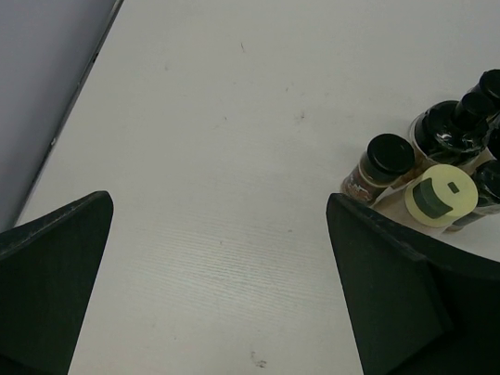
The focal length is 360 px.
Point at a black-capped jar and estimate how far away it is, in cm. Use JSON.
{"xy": [388, 159], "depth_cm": 30.8}
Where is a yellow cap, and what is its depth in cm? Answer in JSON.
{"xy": [442, 196], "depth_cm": 29.1}
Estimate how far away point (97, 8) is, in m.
0.55
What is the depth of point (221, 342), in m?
0.34
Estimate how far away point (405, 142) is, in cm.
31.5
